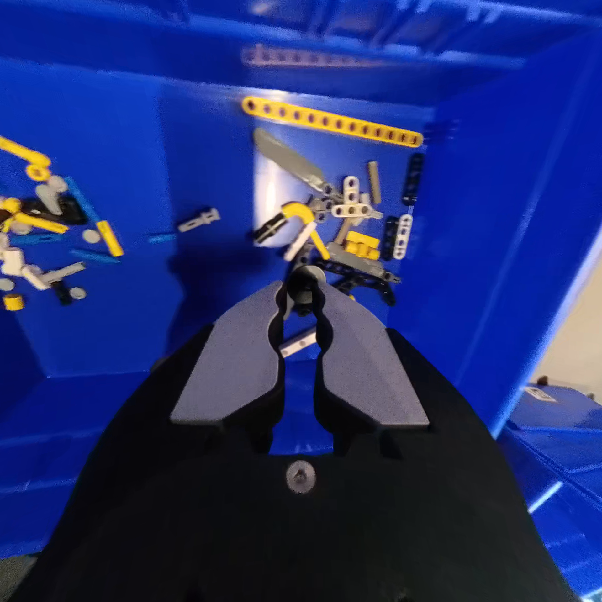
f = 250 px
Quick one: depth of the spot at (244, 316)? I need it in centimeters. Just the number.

9.9

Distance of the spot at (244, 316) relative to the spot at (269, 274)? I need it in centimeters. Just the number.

8.4

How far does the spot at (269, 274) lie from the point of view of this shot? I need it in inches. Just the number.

7.1

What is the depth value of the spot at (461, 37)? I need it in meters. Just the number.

0.087

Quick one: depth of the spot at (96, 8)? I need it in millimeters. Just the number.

80

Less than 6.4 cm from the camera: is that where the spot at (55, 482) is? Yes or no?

no

